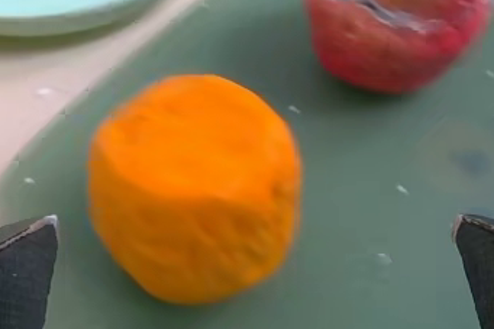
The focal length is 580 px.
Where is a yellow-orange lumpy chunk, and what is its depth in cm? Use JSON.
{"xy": [196, 163], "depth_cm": 15.7}
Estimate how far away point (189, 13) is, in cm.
28.9
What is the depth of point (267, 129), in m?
0.167
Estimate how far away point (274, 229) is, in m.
0.168
